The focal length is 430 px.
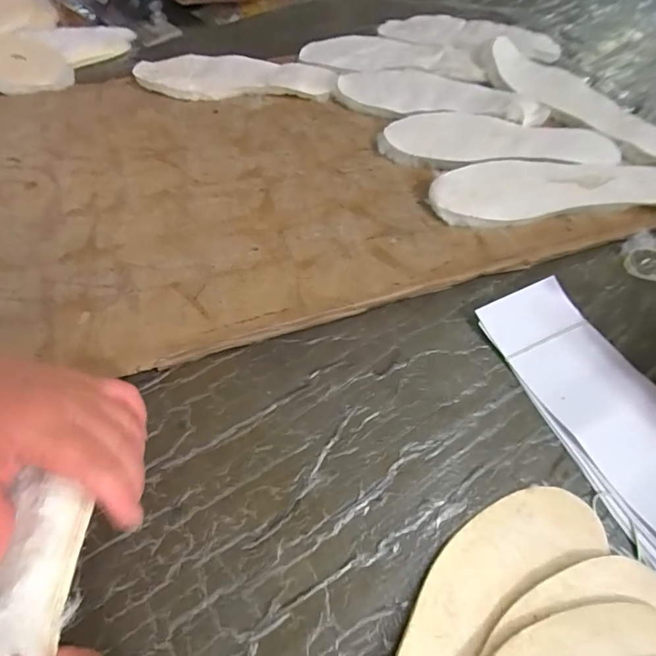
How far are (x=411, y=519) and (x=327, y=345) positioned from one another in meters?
0.160

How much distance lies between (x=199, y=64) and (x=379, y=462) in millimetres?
597

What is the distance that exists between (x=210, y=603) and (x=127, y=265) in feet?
1.015

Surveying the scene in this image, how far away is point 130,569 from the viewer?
295mm

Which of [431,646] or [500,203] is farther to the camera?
[500,203]

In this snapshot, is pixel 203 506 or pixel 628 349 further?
pixel 628 349

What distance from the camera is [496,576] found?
286mm

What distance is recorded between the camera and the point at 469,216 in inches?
18.00

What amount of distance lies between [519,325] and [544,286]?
0.169 feet

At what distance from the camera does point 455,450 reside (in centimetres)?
34.1

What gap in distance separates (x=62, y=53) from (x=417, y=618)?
0.811m

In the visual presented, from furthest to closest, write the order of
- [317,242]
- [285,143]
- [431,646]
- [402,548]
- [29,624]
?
[285,143]
[317,242]
[402,548]
[431,646]
[29,624]

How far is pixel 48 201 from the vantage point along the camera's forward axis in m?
0.477

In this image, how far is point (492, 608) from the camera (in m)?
0.276

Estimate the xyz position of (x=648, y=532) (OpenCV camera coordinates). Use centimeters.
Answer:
(22.3, 14.2, 30.2)

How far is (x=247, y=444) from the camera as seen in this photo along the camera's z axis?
0.346 m

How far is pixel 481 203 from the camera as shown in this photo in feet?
1.537

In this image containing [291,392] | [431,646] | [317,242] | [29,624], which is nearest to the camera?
[29,624]

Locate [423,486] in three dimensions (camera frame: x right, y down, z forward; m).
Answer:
(0.072, 0.120, 0.327)

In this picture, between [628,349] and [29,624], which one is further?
[628,349]

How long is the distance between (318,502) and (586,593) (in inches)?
7.11

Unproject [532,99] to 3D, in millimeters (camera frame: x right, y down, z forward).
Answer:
(267, -298, 566)

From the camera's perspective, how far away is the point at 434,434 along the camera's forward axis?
1.143ft
